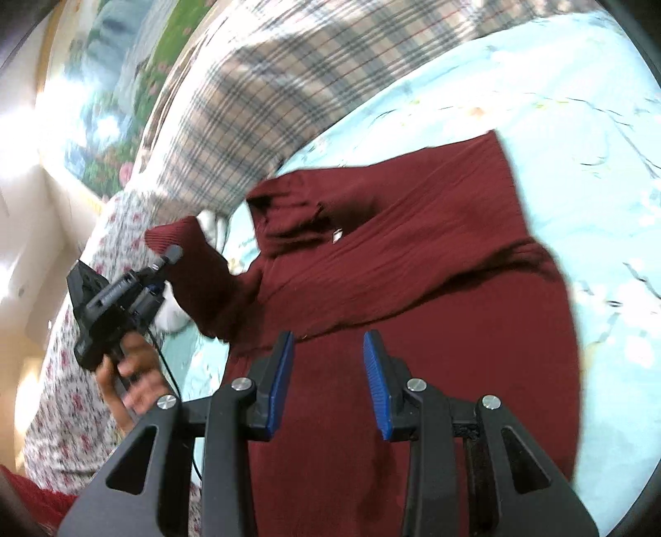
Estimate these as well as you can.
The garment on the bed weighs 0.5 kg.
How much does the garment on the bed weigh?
The garment weighs 0.5 kg.
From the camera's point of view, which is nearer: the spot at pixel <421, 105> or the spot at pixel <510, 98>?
spot at pixel <510, 98>
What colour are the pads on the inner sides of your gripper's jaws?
The pads are blue.
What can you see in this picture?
A partly folded garment lies on a bed with a floral sheet, with a gripper's jaws in front and a hand holding another gripper on the left.
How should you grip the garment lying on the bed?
Gently, by a fold, without stretching it.
